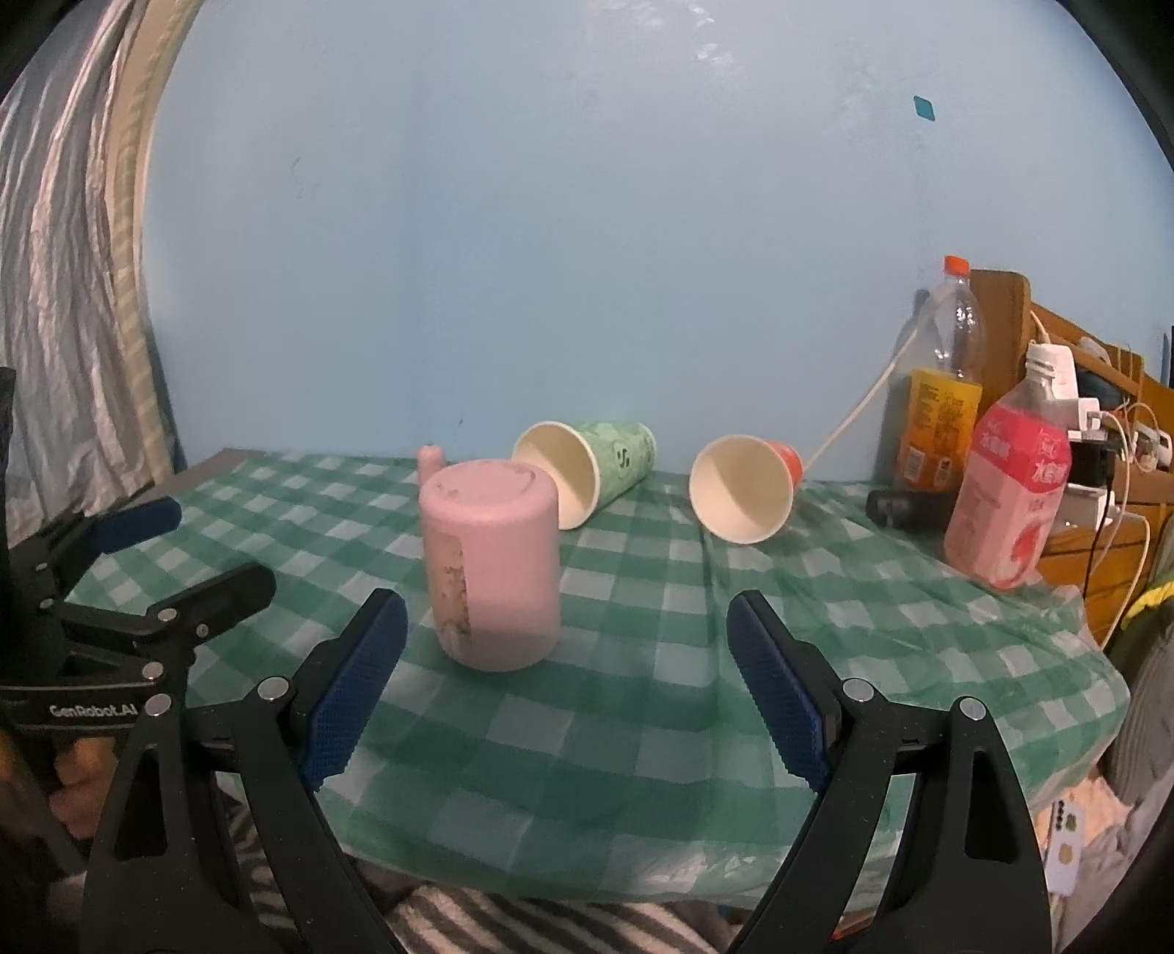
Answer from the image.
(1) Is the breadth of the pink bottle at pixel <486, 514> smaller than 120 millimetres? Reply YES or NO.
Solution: YES
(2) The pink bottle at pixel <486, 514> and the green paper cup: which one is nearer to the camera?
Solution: The pink bottle.
